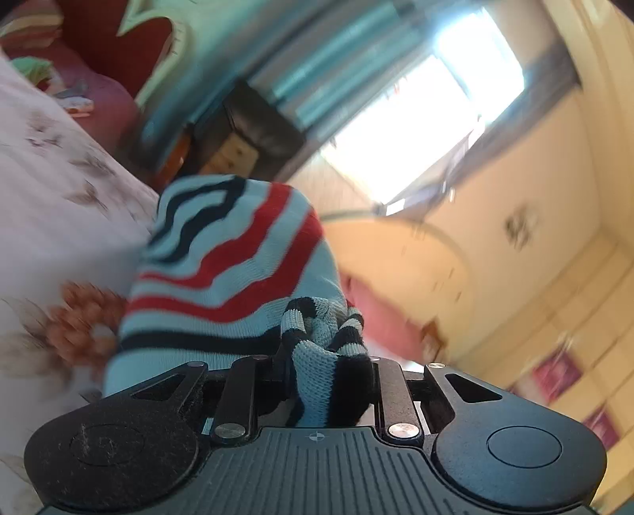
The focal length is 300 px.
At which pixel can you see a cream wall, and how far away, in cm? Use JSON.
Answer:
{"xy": [555, 246], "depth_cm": 207.5}

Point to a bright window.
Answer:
[428, 131]

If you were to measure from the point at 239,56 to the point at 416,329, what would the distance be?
2.181 metres

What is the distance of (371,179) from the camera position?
1645 mm

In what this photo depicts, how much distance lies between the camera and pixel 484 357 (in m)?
2.593

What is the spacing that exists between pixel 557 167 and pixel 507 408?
2540 mm

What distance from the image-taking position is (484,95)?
1.364 m

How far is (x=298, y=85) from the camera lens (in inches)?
46.97

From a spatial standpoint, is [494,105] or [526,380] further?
[526,380]

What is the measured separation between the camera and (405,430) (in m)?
0.062

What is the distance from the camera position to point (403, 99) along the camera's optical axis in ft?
4.496

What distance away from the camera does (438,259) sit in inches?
75.97

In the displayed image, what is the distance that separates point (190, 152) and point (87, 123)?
46.6 cm

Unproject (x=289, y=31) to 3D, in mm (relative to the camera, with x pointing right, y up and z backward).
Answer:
(-127, 1103, -1003)

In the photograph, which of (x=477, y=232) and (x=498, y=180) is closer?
(x=498, y=180)

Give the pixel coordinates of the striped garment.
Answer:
(222, 269)

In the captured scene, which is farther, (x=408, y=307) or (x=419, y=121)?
(x=408, y=307)

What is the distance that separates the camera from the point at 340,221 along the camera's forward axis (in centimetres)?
171.3

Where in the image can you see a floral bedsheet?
(60,190)

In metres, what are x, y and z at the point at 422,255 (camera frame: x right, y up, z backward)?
(0.695, 0.130, -1.886)

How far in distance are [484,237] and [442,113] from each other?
94.9 cm
